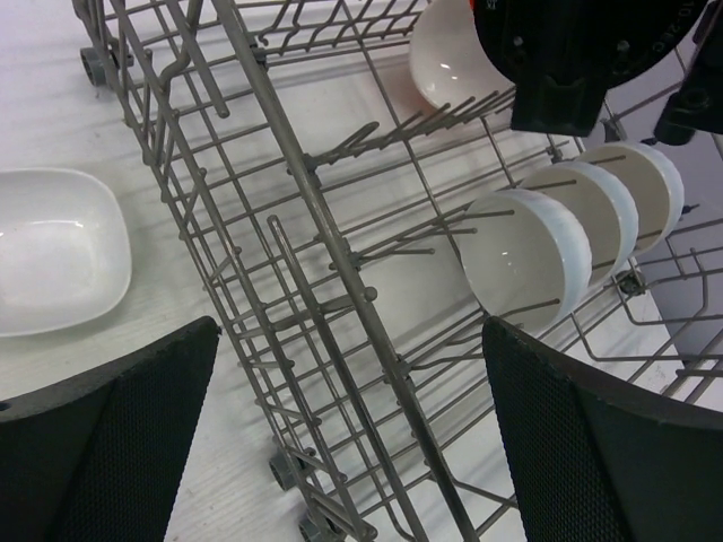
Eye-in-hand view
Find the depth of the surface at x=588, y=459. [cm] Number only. 8.3
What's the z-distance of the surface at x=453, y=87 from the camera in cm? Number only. 43.6
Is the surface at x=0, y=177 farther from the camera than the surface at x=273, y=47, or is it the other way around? surface at x=273, y=47
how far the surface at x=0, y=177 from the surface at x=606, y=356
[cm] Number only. 60.0
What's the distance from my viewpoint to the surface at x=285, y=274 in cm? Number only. 37.0
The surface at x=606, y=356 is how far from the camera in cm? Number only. 53.2
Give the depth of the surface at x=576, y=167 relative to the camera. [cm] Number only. 36.8
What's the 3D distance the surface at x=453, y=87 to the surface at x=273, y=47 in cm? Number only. 17.7
